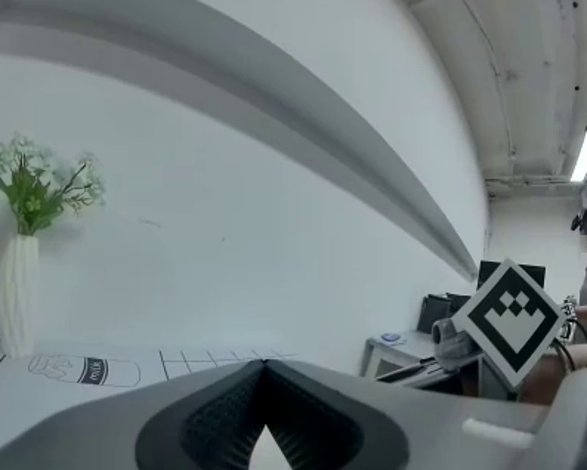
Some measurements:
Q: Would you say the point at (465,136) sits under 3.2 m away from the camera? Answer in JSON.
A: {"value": true}
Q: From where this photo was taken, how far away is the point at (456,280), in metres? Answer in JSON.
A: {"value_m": 2.211}
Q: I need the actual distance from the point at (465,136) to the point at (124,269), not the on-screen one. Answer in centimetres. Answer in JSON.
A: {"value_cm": 286.2}
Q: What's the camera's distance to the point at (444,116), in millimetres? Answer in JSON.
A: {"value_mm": 1375}
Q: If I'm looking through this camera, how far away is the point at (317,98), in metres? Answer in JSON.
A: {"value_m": 0.586}
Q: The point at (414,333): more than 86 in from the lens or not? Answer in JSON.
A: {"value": false}
